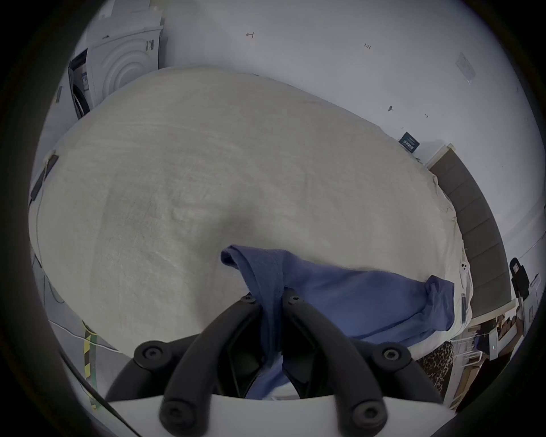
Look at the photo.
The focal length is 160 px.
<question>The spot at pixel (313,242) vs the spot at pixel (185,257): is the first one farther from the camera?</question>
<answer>Yes</answer>
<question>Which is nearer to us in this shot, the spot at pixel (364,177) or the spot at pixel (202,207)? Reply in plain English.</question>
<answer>The spot at pixel (202,207), by the look of it.</answer>
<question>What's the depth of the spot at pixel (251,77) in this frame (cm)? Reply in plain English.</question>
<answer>Approximately 63 cm.</answer>
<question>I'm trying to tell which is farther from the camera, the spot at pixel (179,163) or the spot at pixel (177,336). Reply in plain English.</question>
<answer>I think the spot at pixel (179,163).</answer>
